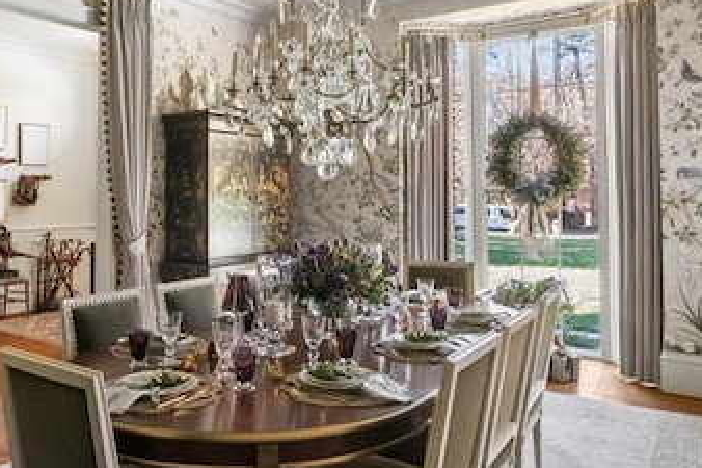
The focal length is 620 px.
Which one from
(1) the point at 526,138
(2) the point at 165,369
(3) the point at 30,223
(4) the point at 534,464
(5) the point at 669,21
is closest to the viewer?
(2) the point at 165,369

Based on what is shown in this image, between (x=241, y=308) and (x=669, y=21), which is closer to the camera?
(x=241, y=308)

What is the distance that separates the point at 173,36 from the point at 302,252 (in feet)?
10.9

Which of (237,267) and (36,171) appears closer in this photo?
(237,267)

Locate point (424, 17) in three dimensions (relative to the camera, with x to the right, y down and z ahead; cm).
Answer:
(59, -182, 529)

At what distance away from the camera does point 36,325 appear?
6.16 m

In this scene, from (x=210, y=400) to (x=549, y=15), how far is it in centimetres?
456

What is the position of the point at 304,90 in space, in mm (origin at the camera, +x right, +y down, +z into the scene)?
(-238, -691, 2963)

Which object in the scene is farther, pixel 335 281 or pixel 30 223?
pixel 30 223

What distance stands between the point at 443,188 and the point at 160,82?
2.53m

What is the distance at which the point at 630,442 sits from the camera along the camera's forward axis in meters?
3.66

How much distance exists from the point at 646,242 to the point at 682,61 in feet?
4.12

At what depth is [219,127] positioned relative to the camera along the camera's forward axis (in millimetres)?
4863

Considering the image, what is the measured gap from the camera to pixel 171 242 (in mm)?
4984

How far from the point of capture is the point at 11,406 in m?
1.61

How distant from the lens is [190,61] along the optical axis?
516 centimetres

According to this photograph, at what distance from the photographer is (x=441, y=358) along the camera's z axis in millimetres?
2373

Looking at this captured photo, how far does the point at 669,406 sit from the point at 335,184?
3.05 meters

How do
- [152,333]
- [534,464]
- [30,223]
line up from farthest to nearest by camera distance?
1. [30,223]
2. [534,464]
3. [152,333]

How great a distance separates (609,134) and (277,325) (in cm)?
366

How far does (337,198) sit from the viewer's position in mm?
5747

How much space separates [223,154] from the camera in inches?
194

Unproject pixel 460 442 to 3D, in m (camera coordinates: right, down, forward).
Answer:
(0.30, 0.60, 1.87)
